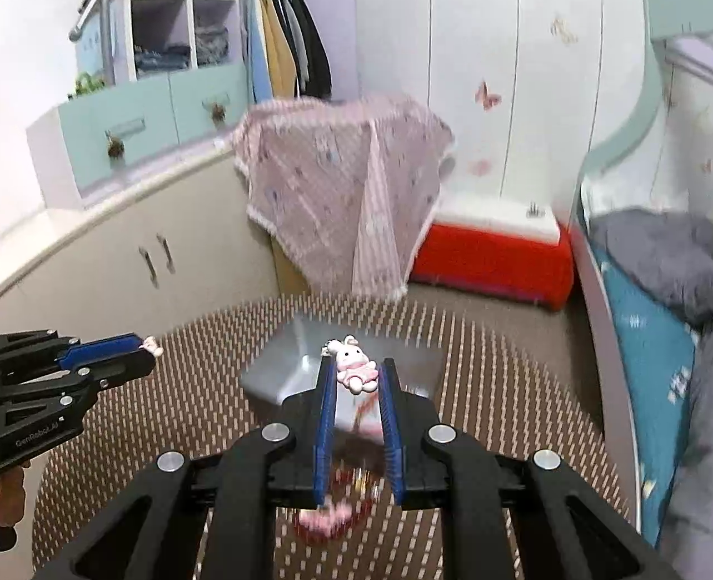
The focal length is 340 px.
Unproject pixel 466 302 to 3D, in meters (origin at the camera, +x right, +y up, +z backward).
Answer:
(0.498, -0.059, -1.503)

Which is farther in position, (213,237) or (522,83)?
(522,83)

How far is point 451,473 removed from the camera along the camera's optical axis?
0.061 metres

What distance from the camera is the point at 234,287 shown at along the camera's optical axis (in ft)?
3.818

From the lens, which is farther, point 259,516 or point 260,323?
point 260,323

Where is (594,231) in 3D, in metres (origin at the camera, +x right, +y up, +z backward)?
(0.934, 0.224, -1.099)

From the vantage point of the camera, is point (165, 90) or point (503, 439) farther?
point (165, 90)

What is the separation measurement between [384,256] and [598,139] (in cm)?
117.9

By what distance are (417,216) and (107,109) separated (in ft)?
3.718

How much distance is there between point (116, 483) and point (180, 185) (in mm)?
824

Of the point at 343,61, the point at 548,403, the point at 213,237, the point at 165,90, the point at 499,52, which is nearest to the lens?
the point at 548,403

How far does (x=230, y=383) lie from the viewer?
0.329 metres

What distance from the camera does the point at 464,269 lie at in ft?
4.714

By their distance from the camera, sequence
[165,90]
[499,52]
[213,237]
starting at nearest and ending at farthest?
[165,90] < [213,237] < [499,52]

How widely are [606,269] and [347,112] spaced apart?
1.046m

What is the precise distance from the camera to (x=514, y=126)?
130.8 cm

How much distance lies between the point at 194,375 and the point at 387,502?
0.780 ft

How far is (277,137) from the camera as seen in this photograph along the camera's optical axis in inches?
39.29

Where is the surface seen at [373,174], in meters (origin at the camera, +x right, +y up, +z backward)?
(0.047, 0.322, -0.920)

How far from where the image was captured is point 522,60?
111.3 cm

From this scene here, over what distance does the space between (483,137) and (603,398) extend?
1.210 meters

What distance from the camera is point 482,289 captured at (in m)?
1.464

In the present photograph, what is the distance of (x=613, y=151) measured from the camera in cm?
113.2
